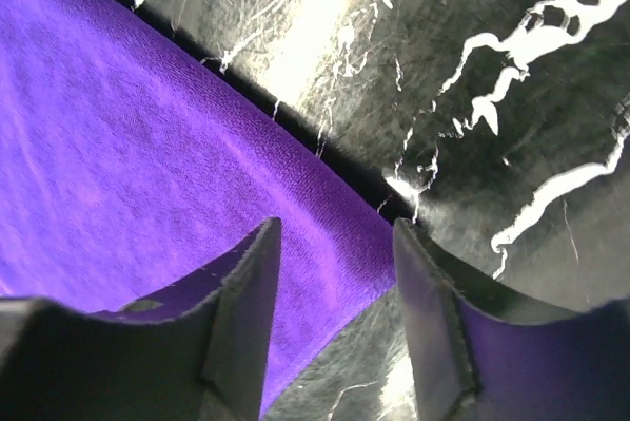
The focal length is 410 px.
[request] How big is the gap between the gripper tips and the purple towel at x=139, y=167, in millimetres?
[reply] roughly 121 mm
